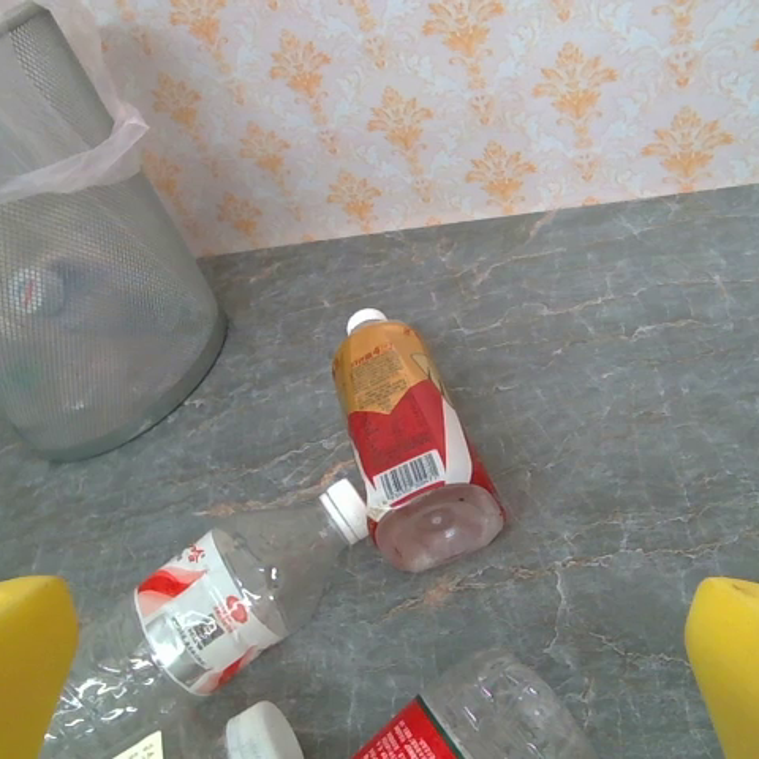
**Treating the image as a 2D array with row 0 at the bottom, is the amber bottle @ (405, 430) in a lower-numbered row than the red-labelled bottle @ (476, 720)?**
no

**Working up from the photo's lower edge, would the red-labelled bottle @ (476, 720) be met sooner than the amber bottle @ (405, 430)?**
yes

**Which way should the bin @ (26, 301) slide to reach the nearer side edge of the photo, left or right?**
left

